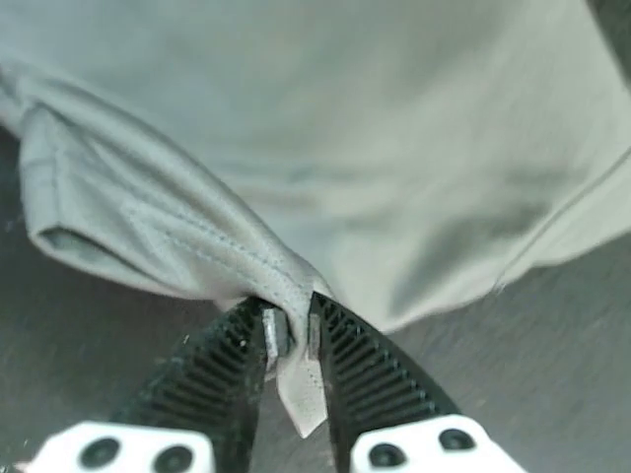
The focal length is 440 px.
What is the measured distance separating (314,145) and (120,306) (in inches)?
4.08

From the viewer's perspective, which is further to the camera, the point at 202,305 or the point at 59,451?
the point at 202,305

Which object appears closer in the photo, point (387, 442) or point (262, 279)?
point (387, 442)

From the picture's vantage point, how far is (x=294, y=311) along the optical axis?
13.0 cm

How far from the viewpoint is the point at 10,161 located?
0.153 metres

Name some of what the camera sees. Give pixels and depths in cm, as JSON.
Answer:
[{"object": "grey shirt", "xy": [325, 138], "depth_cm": 13.9}]

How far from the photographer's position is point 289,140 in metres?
0.139

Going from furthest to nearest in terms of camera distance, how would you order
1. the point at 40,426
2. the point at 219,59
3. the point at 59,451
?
the point at 40,426 > the point at 219,59 > the point at 59,451

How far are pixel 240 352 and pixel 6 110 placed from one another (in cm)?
10.4

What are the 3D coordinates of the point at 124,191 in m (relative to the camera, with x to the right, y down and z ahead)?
(-0.061, -0.014, 0.134)

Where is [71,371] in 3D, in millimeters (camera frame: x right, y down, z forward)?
(-108, 57, 188)

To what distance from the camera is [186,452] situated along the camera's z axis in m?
0.073

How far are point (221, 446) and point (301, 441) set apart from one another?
0.455 feet

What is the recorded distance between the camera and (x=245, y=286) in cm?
13.7

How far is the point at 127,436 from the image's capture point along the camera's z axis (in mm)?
74

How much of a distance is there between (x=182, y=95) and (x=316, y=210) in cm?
5.3

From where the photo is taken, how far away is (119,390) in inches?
7.58

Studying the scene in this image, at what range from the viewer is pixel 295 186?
142mm
